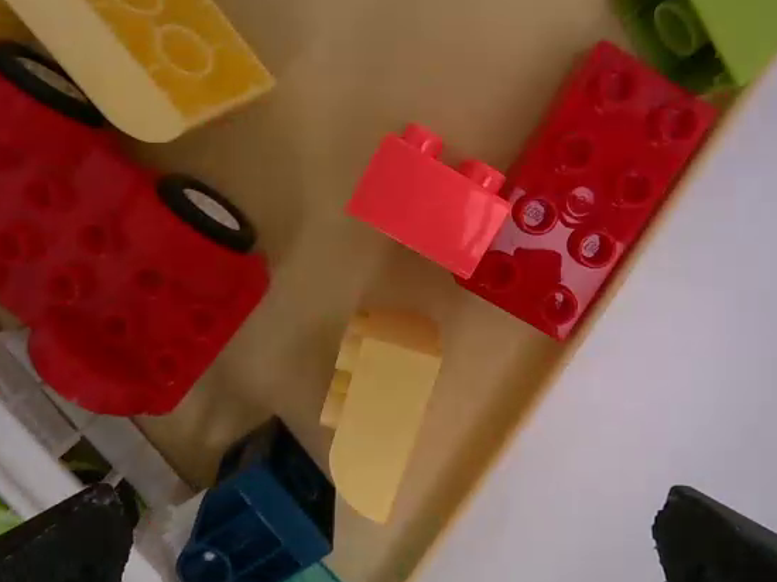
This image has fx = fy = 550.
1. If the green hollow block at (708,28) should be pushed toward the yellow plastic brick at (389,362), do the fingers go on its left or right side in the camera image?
right
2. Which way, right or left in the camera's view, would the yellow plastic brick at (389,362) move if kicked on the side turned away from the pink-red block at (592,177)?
right
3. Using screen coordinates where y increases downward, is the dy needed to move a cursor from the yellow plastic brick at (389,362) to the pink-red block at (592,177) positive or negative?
negative
